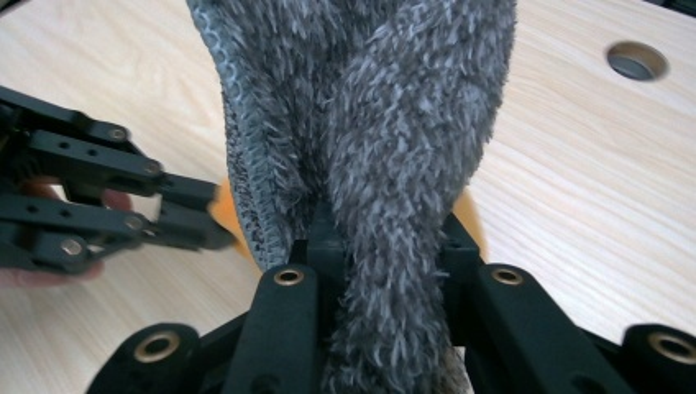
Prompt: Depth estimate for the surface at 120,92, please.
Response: About 323 millimetres

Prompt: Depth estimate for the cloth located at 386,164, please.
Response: About 74 millimetres

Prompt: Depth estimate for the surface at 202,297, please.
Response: About 234 millimetres

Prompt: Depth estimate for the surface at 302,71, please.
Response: About 91 millimetres

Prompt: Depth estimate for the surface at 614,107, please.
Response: About 291 millimetres

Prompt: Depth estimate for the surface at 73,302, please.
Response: About 237 millimetres

